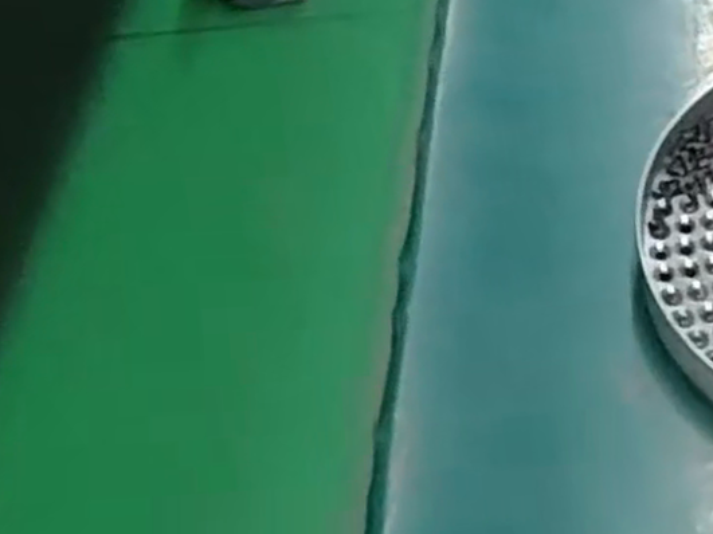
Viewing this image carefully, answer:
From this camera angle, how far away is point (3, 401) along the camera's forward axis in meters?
0.321

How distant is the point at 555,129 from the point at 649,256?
0.058 meters

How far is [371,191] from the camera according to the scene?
1.051ft

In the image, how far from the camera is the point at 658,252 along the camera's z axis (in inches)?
9.97

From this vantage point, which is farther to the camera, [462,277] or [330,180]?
[330,180]

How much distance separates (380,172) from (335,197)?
1.8 cm

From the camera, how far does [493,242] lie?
279 millimetres

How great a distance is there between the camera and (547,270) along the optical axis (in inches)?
10.74

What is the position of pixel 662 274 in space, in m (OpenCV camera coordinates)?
(0.080, 0.002, 0.250)

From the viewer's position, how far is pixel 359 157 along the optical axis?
32.5 centimetres

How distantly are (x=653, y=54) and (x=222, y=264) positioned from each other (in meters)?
0.154

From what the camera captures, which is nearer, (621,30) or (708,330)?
(708,330)

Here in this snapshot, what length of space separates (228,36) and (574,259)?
0.561 ft

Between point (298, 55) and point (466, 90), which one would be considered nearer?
point (466, 90)

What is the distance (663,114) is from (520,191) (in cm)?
5.0

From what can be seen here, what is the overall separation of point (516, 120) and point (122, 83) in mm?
155

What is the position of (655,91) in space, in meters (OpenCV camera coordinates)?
(0.092, -0.054, 0.290)

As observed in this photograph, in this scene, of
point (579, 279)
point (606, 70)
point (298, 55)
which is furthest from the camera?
point (298, 55)

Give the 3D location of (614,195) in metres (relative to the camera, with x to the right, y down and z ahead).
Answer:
(0.075, -0.021, 0.278)

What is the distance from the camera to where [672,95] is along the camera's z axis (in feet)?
0.946

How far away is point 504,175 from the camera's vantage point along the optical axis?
288 millimetres

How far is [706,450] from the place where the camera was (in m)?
0.236

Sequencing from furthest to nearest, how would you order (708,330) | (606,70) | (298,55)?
(298,55) → (606,70) → (708,330)
